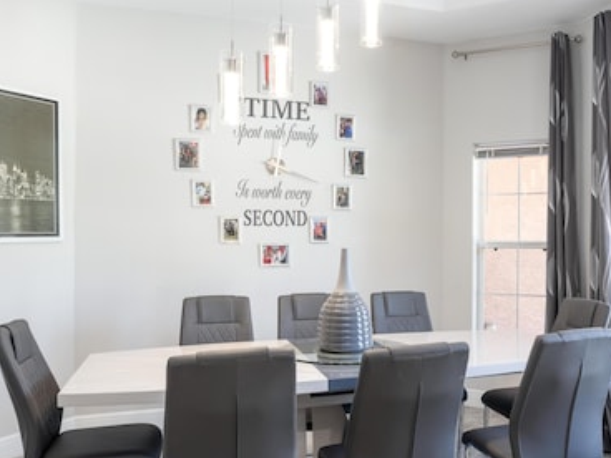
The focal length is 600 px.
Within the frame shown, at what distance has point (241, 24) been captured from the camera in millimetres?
4433

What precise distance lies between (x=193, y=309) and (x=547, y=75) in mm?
2980

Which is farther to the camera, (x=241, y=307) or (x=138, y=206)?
(x=138, y=206)

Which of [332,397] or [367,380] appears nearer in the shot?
[367,380]

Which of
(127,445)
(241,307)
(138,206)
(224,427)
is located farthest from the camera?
(138,206)

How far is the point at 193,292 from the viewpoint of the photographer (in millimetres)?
4377

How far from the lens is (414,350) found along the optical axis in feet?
6.76

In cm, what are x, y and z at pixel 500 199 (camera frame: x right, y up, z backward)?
(154, 23, -459)

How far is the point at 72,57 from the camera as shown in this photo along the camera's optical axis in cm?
423

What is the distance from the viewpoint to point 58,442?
8.47 feet

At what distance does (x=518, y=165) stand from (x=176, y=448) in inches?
136

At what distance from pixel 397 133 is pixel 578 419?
2.90 m

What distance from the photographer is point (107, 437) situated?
2.61m

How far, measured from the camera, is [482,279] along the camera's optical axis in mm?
4648

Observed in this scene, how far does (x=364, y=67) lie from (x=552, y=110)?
1.46 m

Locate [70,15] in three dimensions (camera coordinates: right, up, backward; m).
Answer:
(-1.49, 1.38, -4.20)

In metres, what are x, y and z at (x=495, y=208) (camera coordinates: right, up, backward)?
(1.51, 0.17, -4.61)

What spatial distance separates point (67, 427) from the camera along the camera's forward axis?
4175 mm

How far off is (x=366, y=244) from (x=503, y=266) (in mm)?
1101

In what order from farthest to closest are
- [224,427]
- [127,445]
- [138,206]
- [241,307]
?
[138,206], [241,307], [127,445], [224,427]

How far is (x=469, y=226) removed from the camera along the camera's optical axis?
4.62 meters

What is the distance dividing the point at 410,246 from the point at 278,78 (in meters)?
2.43
